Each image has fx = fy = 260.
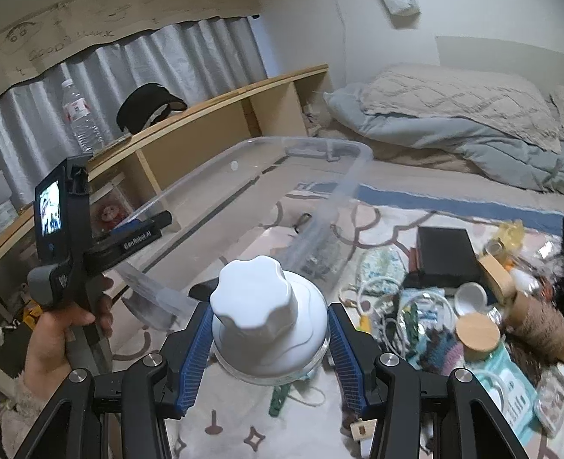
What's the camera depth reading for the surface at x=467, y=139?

57.9 centimetres

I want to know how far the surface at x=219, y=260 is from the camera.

53.2 centimetres

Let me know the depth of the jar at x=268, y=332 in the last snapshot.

8.7 centimetres

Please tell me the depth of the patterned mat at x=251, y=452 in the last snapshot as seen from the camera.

22.1 centimetres

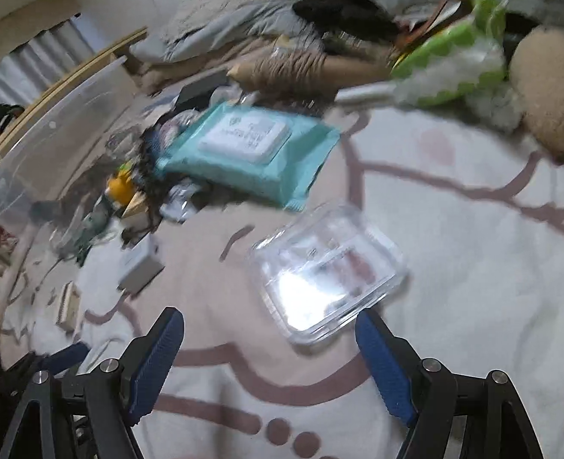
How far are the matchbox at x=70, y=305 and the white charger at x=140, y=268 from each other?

12.6 centimetres

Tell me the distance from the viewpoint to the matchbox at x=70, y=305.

21.3 centimetres

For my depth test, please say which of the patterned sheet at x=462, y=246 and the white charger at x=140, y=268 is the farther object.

the white charger

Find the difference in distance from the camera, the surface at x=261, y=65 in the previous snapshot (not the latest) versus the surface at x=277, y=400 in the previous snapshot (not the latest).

92.0 centimetres

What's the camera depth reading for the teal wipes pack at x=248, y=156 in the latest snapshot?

20.4 centimetres

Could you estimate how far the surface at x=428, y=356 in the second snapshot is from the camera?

9.5 centimetres

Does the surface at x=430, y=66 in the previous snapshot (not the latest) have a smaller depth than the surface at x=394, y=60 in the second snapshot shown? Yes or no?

no

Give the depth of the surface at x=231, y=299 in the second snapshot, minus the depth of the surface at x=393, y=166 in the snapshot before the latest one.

-59.7 centimetres

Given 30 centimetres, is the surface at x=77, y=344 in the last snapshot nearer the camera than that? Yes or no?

yes

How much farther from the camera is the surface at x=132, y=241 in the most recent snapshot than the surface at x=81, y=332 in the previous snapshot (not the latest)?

10.6 centimetres

